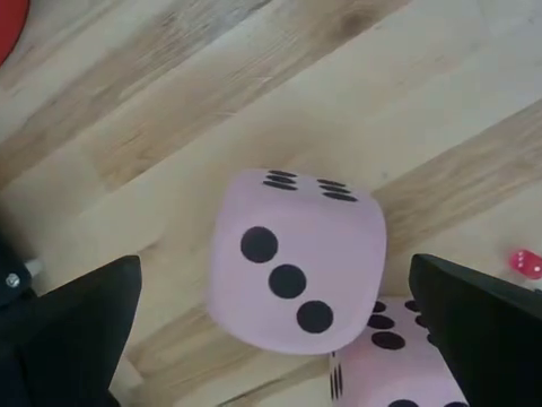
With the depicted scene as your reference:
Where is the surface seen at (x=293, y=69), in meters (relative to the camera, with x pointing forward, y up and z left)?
(0.222, 0.080, -0.013)

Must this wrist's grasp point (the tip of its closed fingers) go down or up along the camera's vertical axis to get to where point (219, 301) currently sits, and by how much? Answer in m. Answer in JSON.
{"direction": "down", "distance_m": 0.026}

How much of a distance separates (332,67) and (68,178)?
0.611ft

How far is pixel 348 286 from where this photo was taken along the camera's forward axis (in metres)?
0.167

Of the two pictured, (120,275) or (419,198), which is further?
(419,198)

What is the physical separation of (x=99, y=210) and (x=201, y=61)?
0.120 metres

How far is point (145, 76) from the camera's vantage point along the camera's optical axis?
0.223 meters

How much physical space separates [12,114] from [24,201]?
0.059 metres

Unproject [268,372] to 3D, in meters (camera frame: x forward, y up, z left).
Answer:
(0.269, -0.125, 0.002)

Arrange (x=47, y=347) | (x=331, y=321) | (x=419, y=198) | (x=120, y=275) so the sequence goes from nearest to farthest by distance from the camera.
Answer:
(x=47, y=347) → (x=120, y=275) → (x=331, y=321) → (x=419, y=198)

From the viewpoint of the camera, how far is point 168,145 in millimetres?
232

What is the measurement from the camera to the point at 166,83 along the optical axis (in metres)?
0.224

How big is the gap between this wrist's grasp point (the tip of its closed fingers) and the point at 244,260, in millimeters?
57

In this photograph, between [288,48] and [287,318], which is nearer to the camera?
[287,318]

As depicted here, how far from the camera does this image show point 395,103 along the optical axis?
225mm

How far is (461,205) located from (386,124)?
0.071m

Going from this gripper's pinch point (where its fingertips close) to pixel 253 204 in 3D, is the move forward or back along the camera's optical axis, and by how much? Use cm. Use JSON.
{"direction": "forward", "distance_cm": 5.5}

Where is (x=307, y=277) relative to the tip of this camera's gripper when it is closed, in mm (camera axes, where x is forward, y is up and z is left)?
(56, -13, -13)

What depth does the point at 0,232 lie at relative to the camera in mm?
248

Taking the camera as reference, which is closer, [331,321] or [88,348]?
[88,348]

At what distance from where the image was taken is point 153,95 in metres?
0.226

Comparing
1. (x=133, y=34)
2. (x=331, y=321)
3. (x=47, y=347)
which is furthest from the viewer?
(x=133, y=34)

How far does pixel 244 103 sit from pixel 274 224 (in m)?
0.098

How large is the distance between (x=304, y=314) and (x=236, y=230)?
1.99 inches

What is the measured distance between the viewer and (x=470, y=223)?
0.241 meters

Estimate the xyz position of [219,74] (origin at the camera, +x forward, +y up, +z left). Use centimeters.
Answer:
(22.3, 7.9, 3.2)

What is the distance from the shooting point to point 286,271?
0.166 m
